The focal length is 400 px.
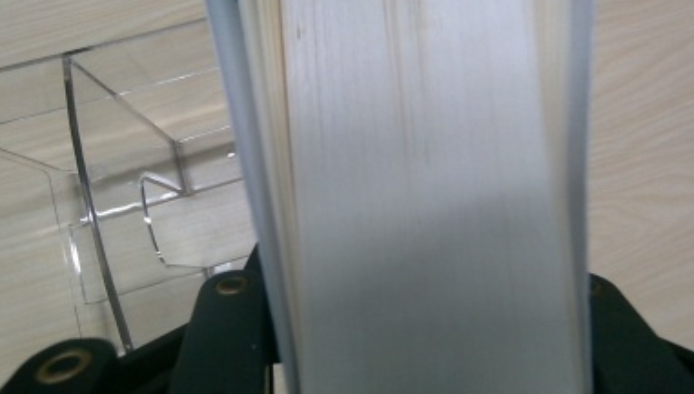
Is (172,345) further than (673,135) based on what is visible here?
No

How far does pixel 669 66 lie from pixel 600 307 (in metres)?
0.353

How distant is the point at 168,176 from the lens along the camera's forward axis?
28.7cm

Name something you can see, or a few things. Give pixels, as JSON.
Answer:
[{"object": "clear stand", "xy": [126, 203]}, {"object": "book", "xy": [418, 159]}]

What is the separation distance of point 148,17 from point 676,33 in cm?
43.1

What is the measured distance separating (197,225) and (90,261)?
77mm

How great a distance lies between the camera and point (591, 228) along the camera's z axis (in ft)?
0.975

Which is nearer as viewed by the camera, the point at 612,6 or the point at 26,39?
the point at 26,39

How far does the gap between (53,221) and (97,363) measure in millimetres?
275

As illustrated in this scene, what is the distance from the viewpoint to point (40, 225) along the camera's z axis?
27.7 cm

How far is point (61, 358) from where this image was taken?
6.2 centimetres

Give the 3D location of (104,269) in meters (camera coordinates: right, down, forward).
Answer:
(-0.097, 0.029, 0.158)

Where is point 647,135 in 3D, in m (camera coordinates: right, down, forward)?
(0.239, -0.049, 0.311)

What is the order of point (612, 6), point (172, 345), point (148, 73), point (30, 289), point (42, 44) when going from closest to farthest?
point (172, 345), point (148, 73), point (30, 289), point (42, 44), point (612, 6)

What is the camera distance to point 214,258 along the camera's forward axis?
0.280 meters

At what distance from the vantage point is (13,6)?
0.303 metres

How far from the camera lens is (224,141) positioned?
29.3 centimetres

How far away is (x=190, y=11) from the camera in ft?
1.016
